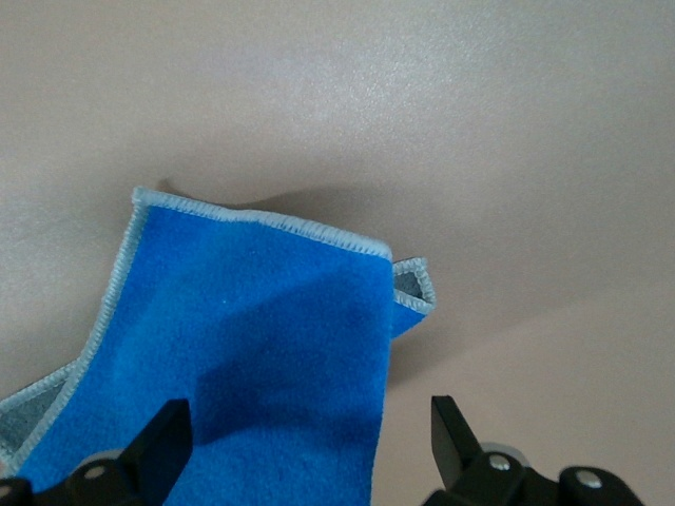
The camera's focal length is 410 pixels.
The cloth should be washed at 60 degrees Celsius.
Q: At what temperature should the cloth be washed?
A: The cloth should be washed at 60 degrees Celsius.
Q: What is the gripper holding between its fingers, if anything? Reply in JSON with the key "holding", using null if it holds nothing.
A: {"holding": null}
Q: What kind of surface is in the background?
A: A plain, smooth beige surface
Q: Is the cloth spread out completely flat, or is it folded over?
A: The cloth is folded over on itself.
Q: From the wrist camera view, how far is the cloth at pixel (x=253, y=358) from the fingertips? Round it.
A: 3 centimeters.
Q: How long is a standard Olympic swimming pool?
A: A standard Olympic swimming pool is 50 metres long.
